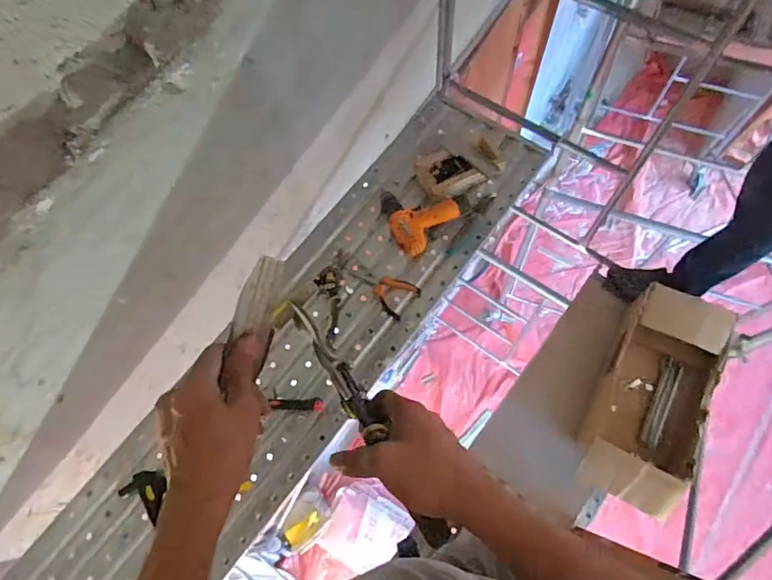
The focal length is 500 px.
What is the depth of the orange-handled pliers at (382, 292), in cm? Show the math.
Opposite edges: (348, 273), (400, 315)
Physical span across the line of sight ≈ 16.7 cm
Span in pixels = √((400 − 348)² + (315 − 273)²) = 67 px
Distance = focal length × physical span ÷ span in pixels = 500 × 16.7 ÷ 67 = 124.6 cm
